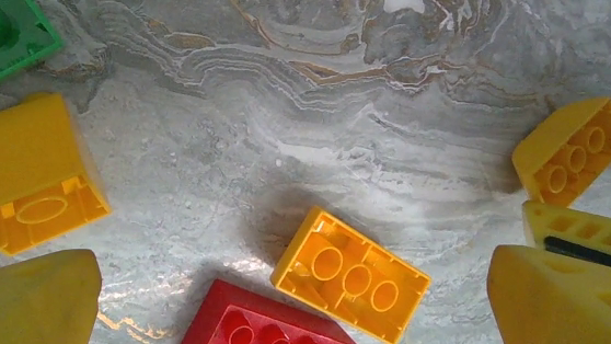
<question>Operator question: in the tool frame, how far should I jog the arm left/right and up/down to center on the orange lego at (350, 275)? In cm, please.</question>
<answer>2.4 cm to the right; 5.8 cm down</answer>
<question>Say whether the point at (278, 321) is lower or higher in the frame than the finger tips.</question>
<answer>lower</answer>
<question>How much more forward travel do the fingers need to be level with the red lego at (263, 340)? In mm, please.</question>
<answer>34 mm</answer>
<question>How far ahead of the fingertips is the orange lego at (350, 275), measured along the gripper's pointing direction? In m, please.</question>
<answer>0.055 m</answer>
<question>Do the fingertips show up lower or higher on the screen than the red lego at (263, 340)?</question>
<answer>higher</answer>
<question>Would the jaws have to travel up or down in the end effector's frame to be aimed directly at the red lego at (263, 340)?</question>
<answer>down</answer>
